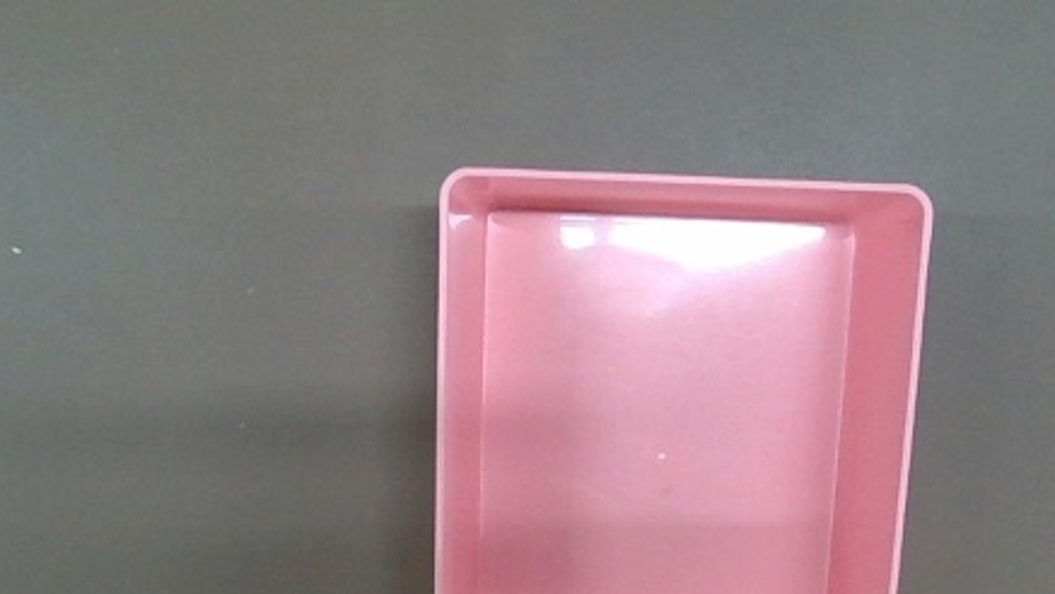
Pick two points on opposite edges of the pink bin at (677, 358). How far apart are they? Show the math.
True size ≈ 24.3 cm
Edge pixels: (437, 471), (905, 490)
Apparent size = √((905 - 437)² + (490 - 471)²) = 468 px
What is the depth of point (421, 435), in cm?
57.2
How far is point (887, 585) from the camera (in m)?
0.490
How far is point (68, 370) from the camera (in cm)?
57.0
